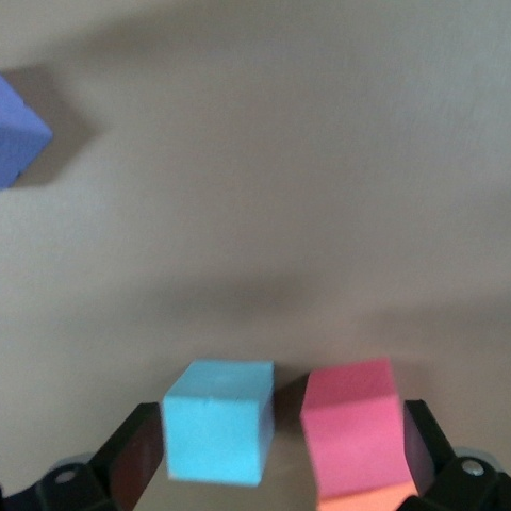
What vertical correction in the tool frame aligns the tool tip with the orange block located at (x=390, y=494)? Answer in centimeters.
9.6 cm down

In the direction the gripper is pointing, how far off is the orange block located at (x=390, y=494)? Answer in centimeters.
7.7 cm

The orange block located at (x=390, y=494), relative to the gripper: left side or right side?
right

Nearer to the end effector: the light blue block located at (x=217, y=409) or the purple block located at (x=6, y=133)?
the light blue block

